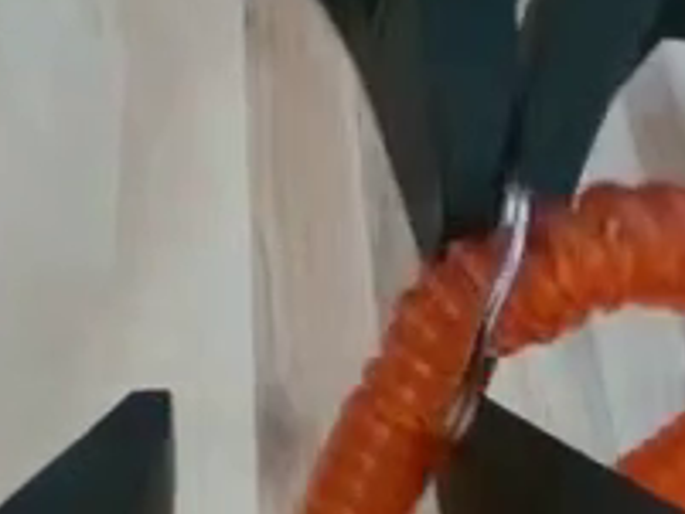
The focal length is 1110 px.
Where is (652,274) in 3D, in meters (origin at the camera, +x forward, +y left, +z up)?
(0.090, -0.024, -0.001)

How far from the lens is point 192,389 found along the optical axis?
0.305 metres

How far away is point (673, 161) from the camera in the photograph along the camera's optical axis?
0.477 meters

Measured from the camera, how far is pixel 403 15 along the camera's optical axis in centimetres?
10.0

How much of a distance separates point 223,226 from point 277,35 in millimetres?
92

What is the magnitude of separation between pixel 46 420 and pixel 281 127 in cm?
14.0

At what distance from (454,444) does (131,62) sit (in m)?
0.279

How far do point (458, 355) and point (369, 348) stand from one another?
25.0 centimetres

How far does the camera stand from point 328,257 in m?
0.355

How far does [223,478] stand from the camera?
0.296m

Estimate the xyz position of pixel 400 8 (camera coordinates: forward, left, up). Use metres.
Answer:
(0.101, -0.005, 0.022)

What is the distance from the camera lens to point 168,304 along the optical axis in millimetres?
315

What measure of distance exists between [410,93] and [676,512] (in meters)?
0.042

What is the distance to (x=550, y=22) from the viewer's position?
0.106m

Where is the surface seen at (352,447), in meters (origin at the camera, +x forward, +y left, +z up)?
(0.100, -0.001, -0.017)

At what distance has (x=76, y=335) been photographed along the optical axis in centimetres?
29.5

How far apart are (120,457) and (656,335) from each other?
352mm

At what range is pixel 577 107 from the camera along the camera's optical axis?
0.342ft
